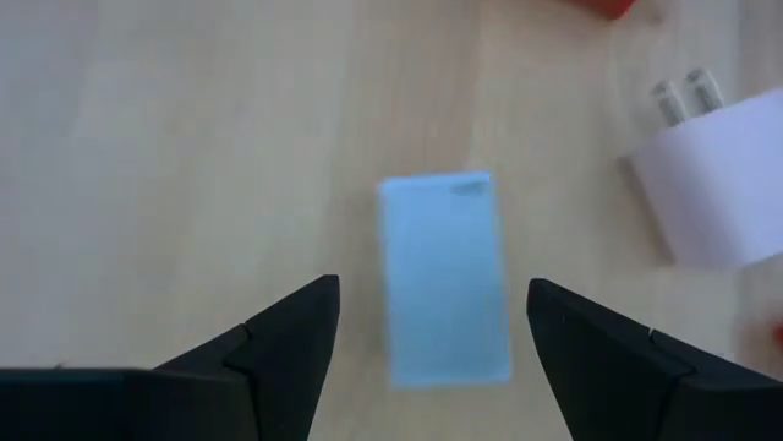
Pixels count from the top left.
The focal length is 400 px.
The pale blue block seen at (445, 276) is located 0.010 m from the end effector's fingertips.
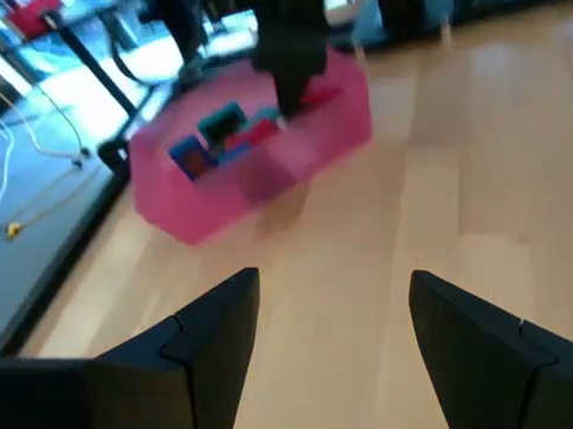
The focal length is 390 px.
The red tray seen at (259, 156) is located 0.266 m from the end effector's fingertips.
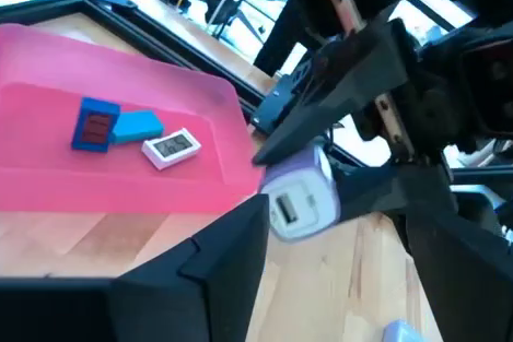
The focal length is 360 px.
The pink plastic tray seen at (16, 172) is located 0.269 m from the end effector's fingertips.
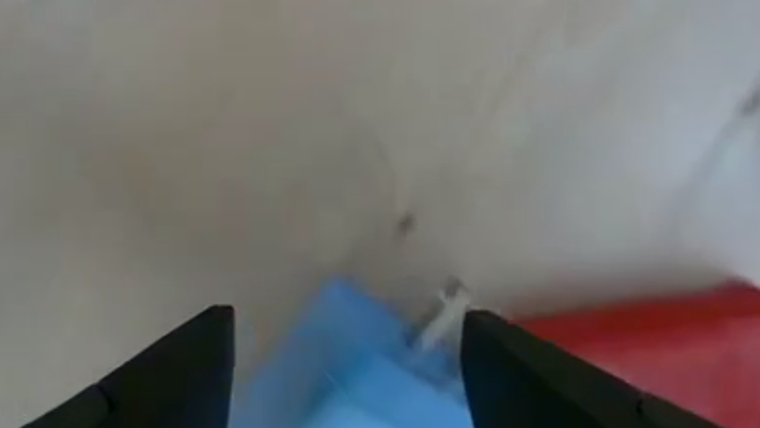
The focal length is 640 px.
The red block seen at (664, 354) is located 0.073 m from the end effector's fingertips.
